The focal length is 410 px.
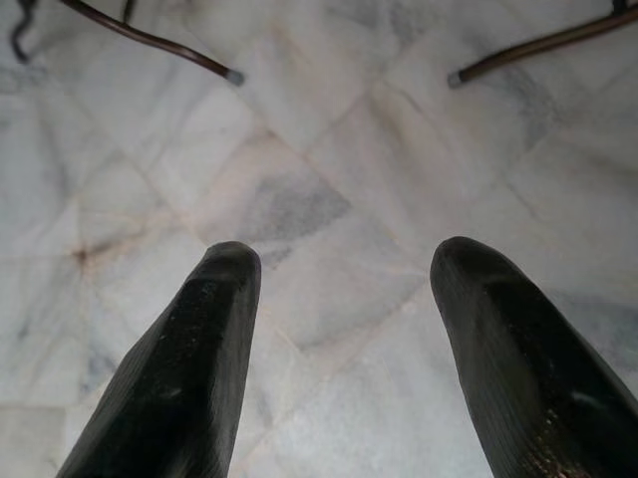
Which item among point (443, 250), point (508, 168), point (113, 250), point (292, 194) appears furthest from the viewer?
point (113, 250)

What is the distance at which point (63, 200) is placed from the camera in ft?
2.945

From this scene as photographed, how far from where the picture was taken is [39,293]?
879 mm

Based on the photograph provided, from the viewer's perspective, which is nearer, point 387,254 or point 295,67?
point 387,254

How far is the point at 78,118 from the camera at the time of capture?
92.3cm

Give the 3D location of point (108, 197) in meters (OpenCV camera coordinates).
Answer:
(-0.452, -0.096, 0.864)

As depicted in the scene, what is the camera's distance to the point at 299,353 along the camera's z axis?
2.267 feet

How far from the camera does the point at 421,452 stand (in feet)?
2.017

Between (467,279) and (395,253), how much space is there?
0.600 metres

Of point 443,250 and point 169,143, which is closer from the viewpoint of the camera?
point 443,250

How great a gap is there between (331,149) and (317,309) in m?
0.289

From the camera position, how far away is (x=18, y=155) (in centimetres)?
95.8

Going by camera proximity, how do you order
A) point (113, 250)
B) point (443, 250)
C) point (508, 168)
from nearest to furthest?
1. point (443, 250)
2. point (508, 168)
3. point (113, 250)

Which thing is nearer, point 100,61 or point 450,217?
point 450,217

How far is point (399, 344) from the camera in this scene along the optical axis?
2.133 feet

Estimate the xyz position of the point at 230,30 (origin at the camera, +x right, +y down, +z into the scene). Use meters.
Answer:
(-0.190, -0.451, 0.857)

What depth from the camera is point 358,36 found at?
0.795 meters

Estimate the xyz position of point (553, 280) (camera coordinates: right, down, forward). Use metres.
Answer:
(0.352, 0.057, 0.611)

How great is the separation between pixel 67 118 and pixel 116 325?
501 millimetres

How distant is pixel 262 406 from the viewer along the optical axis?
69.2cm

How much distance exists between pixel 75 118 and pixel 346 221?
0.690m

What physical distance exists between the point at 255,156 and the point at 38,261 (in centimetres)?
54.6

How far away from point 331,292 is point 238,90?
458 mm
